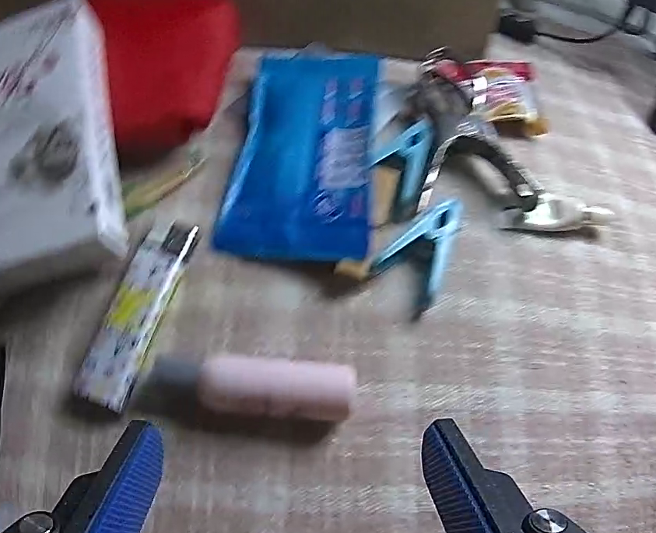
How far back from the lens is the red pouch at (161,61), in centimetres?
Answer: around 19.5 cm
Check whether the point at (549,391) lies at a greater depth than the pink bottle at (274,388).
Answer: yes
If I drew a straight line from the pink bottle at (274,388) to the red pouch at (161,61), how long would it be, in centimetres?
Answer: around 15.2 cm
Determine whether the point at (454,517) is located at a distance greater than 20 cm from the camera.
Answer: no
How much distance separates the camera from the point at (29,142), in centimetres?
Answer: around 14.1 cm
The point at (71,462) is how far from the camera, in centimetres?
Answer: around 14.0 cm
